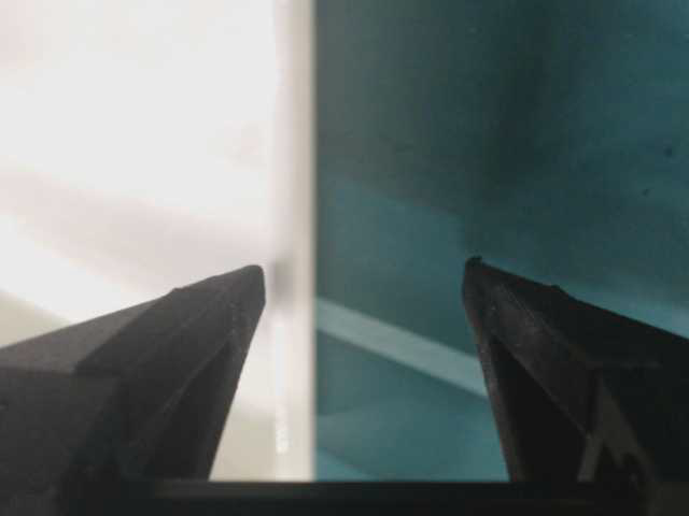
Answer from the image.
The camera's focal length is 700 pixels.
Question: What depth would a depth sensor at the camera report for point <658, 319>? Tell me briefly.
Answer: About 15.3 cm from the camera.

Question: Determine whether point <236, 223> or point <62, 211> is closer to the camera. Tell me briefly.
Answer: Point <236, 223> is in front.

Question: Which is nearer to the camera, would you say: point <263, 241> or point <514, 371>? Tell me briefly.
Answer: That would be point <514, 371>.

